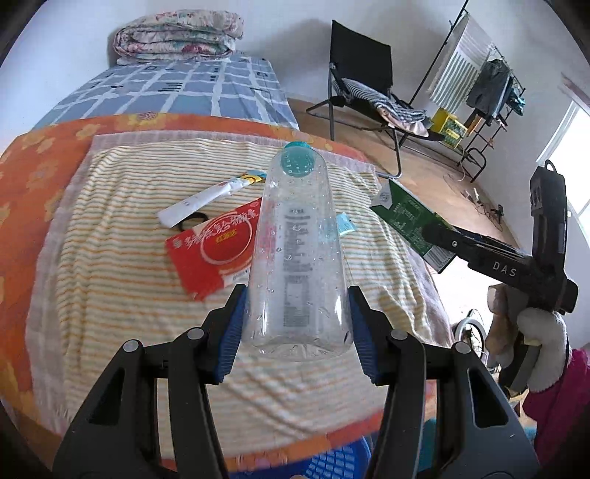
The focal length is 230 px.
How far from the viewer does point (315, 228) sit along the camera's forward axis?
0.121 metres

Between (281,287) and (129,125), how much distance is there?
1.752 ft

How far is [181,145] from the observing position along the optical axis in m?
0.358

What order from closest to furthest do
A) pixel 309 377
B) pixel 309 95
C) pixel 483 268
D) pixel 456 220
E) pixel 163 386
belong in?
pixel 483 268 < pixel 163 386 < pixel 309 377 < pixel 456 220 < pixel 309 95

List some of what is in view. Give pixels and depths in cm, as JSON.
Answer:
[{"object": "red cardboard box", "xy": [210, 251], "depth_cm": 24.0}, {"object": "white wrapper", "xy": [207, 199], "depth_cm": 28.5}, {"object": "striped towel", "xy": [110, 294], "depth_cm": 18.4}, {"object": "teal scrap", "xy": [344, 224], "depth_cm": 37.4}]

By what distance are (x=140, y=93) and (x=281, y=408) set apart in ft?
2.969

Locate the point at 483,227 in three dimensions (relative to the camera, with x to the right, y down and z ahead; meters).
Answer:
(1.639, -0.043, 1.480)

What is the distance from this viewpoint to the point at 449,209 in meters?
1.368

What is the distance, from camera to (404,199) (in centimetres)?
21.1

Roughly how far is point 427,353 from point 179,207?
0.967ft

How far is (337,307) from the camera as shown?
0.095 metres

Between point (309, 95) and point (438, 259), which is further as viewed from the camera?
point (309, 95)

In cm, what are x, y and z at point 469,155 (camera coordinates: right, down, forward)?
(190.2, -84.3, 184.7)

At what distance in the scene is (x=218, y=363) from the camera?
6.2cm

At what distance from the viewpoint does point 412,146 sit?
6.091 feet

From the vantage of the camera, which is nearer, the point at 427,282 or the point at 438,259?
the point at 438,259

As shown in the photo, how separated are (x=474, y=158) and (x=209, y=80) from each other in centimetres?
277.9

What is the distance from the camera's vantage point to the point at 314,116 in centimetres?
151.7
